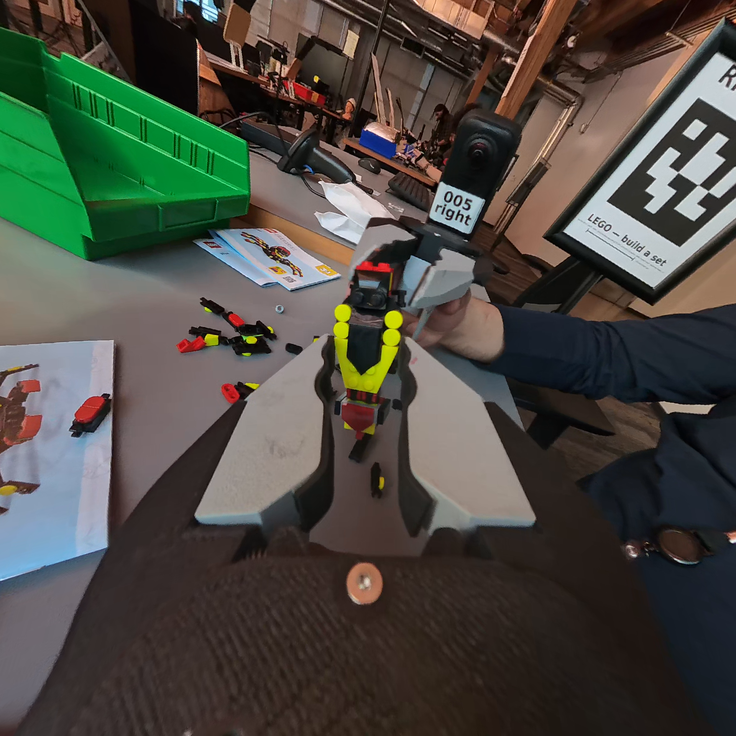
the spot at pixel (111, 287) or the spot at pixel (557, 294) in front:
spot at pixel (111, 287)
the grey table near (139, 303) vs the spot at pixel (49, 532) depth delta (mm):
123
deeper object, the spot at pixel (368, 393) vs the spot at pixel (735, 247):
spot at pixel (735, 247)
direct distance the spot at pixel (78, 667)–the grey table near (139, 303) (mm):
263
